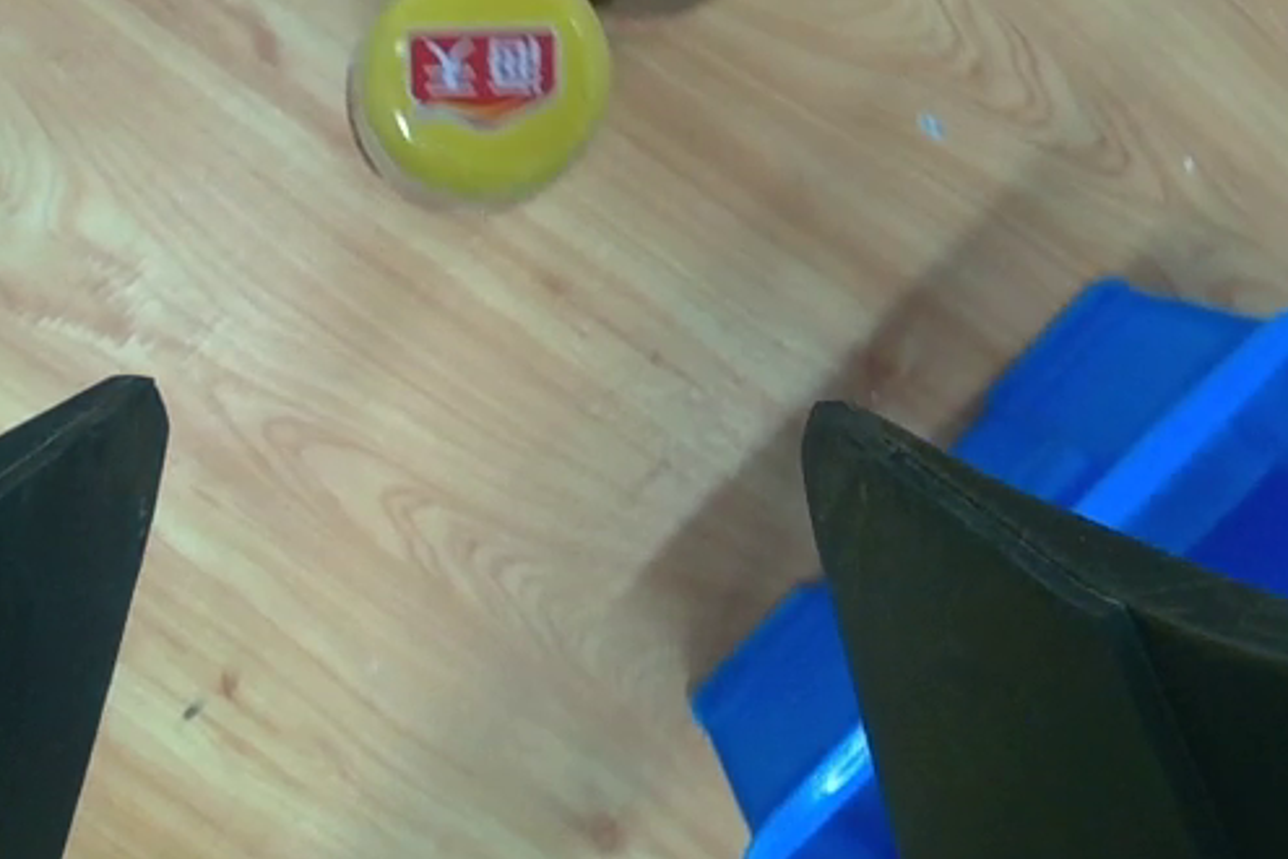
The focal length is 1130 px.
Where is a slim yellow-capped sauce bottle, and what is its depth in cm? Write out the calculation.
Position in the image: (482, 63)
Edge pixels: (372, 26), (591, 135)
Span in pixels = sqrt((591 - 372)^2 + (135 - 26)^2) = 245 px
Physical span: about 3.1 cm
Depth = focal length * physical span / span in pixels = 1130 * 3.1 / 245 = 14.3 cm
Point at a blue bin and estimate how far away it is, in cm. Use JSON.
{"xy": [1255, 449], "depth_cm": 34.9}
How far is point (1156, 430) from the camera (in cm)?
26.6
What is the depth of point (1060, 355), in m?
0.34
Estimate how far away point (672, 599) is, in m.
0.35
